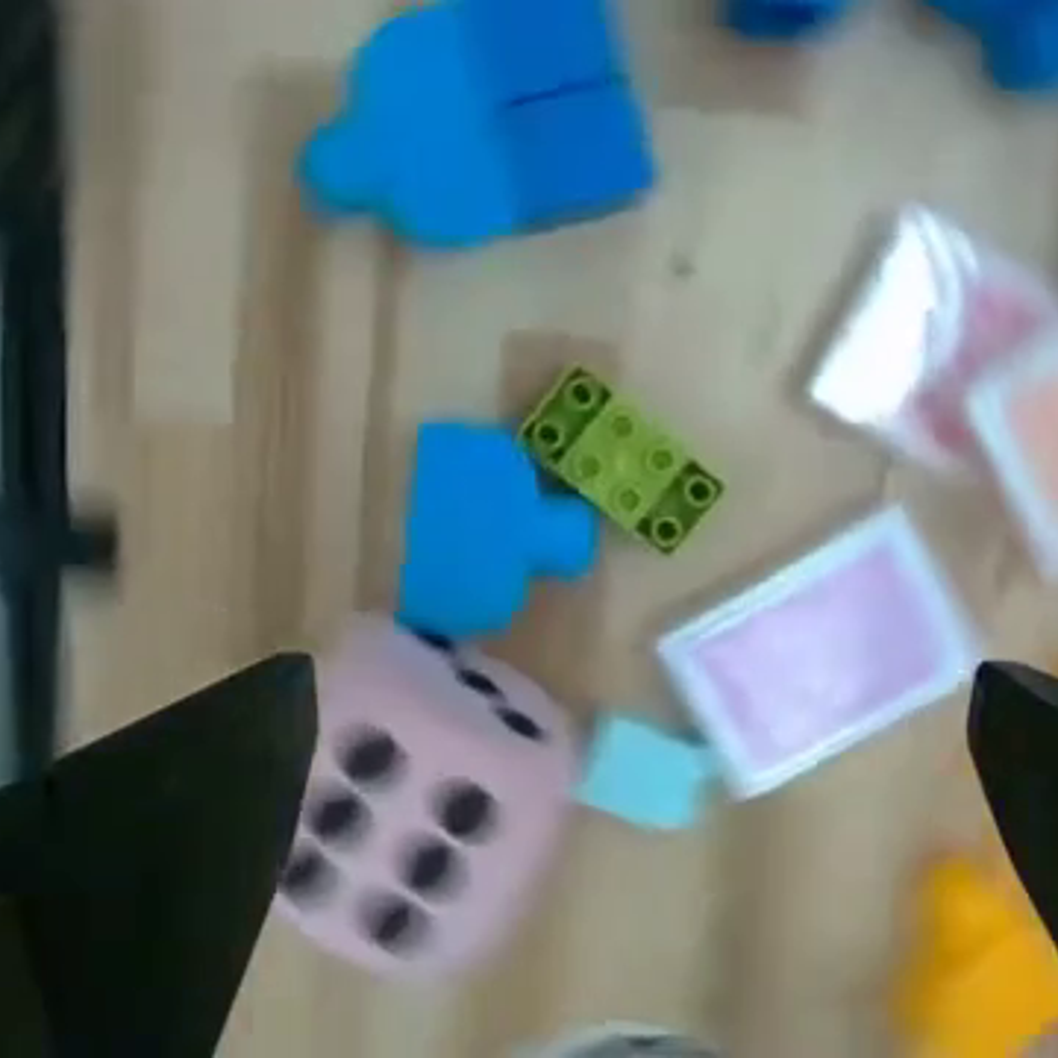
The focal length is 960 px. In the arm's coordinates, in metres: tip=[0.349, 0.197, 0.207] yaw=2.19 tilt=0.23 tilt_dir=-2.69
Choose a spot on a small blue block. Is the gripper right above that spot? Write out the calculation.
Small blue block: pixel (486, 530)
Spot straight below the gripper: (569, 513)
Error right in the image ≈ -0.026 m
Error up in the image ≈ -0.005 m
Image right, in the arm's axes = (cos(yaw), sin(yaw)) = (cos(2.19), sin(2.19)) = (-0.580, 0.814)
Image up, in the arm's axes = (-sin(yaw), cos(yaw)) = (-0.814, -0.580)
Move = error right * image right + error up * image up = -0.026 * (-0.580, 0.814) + (-0.005) * (-0.814, -0.580) = (0.019, -0.018) m
Goal = tip + move = (0.349, 0.197) + (0.019, -0.018) = (0.368, 0.179) m
Length of the move = sqrt(0.019^2 + (-0.018)^2) = 0.026 m
Lined up (within 0.02 m)? 0.026 >= 0.02, so no
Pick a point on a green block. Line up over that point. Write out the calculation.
Green block: pixel (618, 465)
Spot straight below the gripper: (569, 513)
Error right in the image ≈ 0.015 m
Error up in the image ≈ 0.015 m
Image right, in the arm's axes = (cos(yaw), sin(yaw)) = (cos(2.19), sin(2.19)) = (-0.580, 0.814)
Image up, in the arm's axes = (-sin(yaw), cos(yaw)) = (-0.814, -0.580)
Move = error right * image right + error up * image up = 0.015 * (-0.580, 0.814) + 0.015 * (-0.814, -0.580) = (-0.021, 0.004) m
Goal = tip + move = (0.349, 0.197) + (-0.021, 0.004) = (0.328, 0.201) m
Length of the move = sqrt((-0.021)^2 + 0.004^2) = 0.021 m
Lined up before the move (within 0.02 m)? 0.021 >= 0.02, so no
